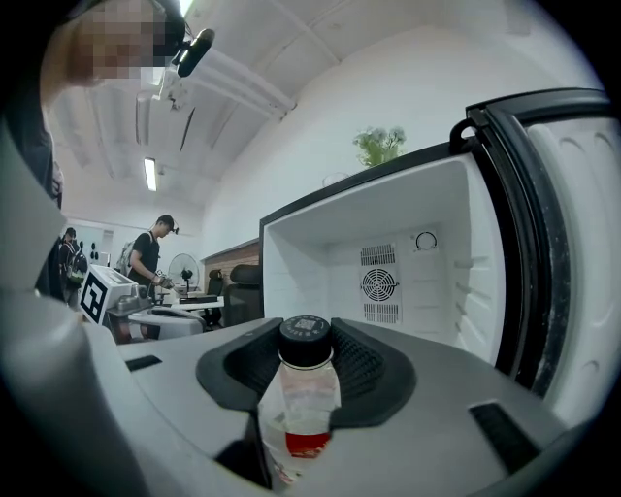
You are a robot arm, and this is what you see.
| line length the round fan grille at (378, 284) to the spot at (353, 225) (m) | 0.17 |
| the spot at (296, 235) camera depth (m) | 0.36 |
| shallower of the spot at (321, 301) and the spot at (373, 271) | spot at (373, 271) |
